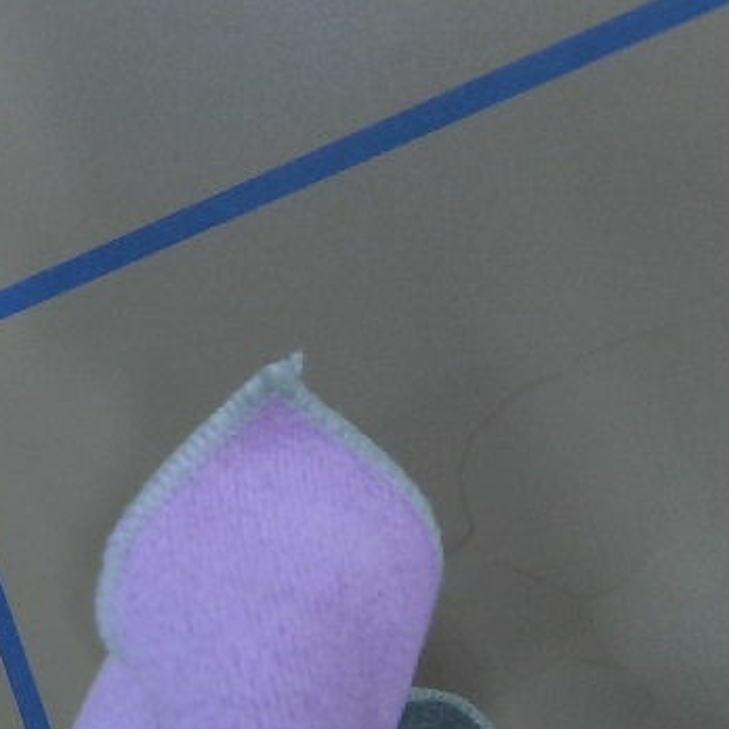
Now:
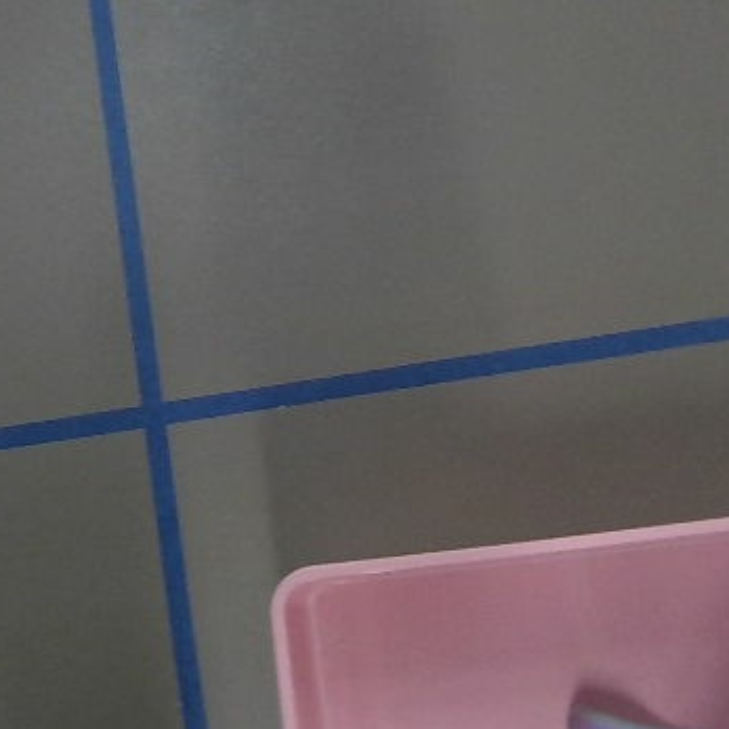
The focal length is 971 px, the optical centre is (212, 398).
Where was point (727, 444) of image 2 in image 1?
out of view
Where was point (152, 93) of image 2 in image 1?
out of view
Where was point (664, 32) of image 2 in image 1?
out of view
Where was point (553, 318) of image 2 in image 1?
out of view
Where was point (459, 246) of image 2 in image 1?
out of view
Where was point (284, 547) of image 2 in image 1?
out of view
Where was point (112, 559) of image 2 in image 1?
out of view
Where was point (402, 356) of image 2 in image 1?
out of view
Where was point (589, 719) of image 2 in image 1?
out of view
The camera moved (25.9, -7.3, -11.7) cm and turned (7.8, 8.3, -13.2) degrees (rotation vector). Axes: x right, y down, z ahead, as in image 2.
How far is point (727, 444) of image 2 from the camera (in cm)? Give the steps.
In image 1: out of view, so can't triangulate
Depth ~ 40.8 cm
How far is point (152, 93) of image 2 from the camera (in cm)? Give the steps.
In image 1: out of view, so can't triangulate
Depth ~ 45.6 cm
